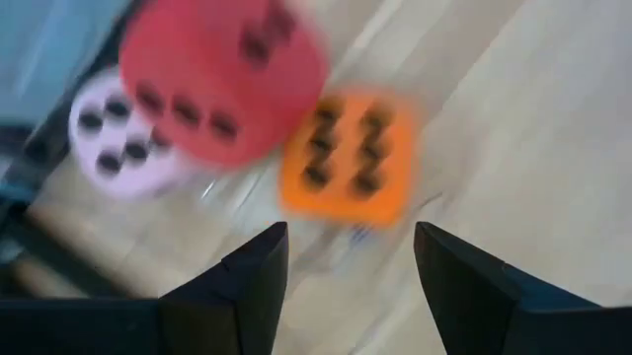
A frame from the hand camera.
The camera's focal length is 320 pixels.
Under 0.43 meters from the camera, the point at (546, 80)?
yes
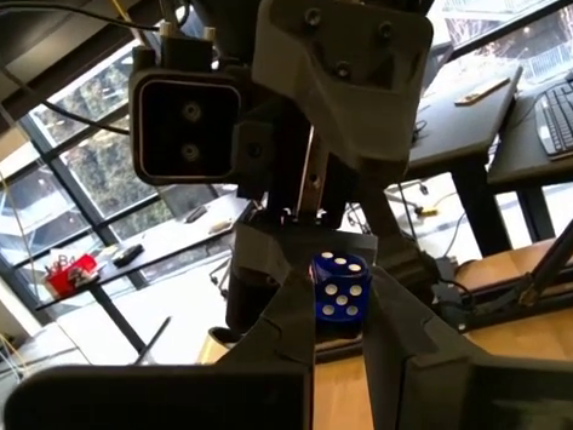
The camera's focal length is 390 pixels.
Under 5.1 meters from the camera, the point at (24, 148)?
yes
